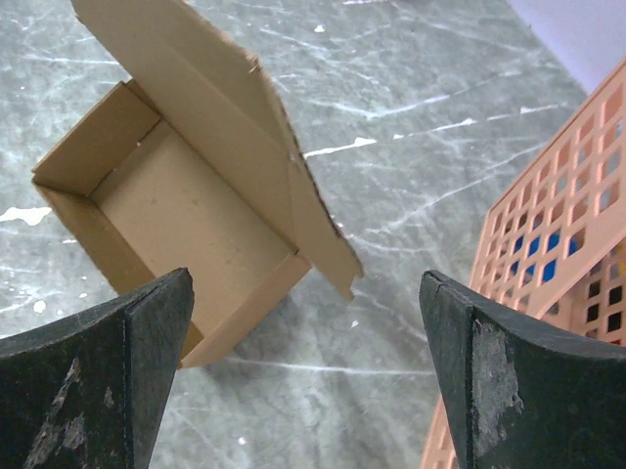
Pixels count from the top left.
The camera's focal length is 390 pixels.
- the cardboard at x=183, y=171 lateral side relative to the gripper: Left.
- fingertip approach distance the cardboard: 14.9 centimeters.
